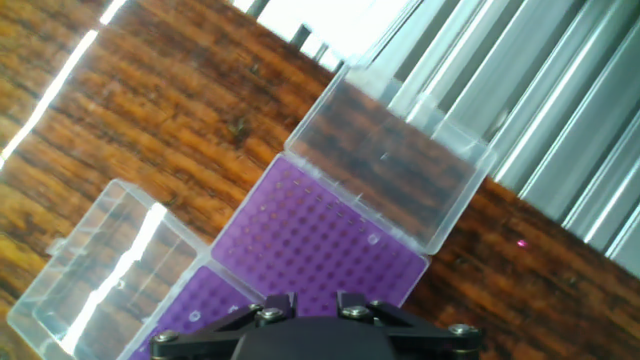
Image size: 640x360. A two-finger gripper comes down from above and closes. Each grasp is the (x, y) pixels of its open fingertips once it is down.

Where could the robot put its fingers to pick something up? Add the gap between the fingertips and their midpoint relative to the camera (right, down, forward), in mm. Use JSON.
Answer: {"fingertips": [[304, 96], [331, 115]], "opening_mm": 24, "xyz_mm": [-4, -52, 334]}

